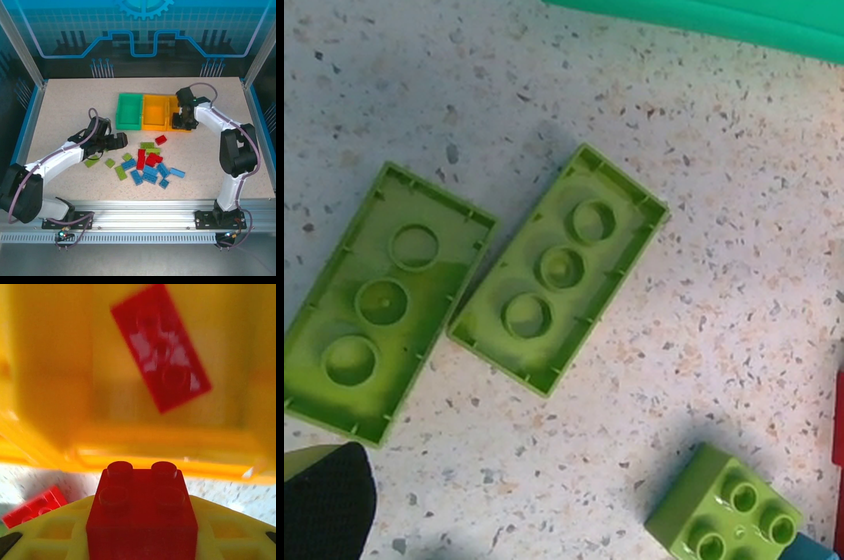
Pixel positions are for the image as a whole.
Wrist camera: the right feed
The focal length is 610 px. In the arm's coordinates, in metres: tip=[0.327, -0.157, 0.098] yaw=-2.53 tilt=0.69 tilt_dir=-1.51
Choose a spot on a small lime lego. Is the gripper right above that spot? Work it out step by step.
Small lime lego: at (725, 523)
Where the gripper would land: (542, 404)
Error right in the picture: about 0.048 m
Error up in the picture: about -0.034 m
Picture right, in the arm's axes = (cos(yaw), sin(yaw)) = (cos(-2.53), sin(-2.53)) = (-0.819, -0.574)
Picture up, in the arm's axes = (-sin(yaw), cos(yaw)) = (0.574, -0.819)
Move = error right * picture right + error up * picture up = 0.048 * (-0.819, -0.574) + (-0.034) * (0.574, -0.819) = (-0.059, 0.000) m
New position = tip + move = (0.327, -0.157) + (-0.059, 0.000) = (0.268, -0.157) m
Length of the move = sqrt((-0.059)^2 + 0.000^2) = 0.059 m
Lined up (within 0.02 m)? 0.059 >= 0.02, so no
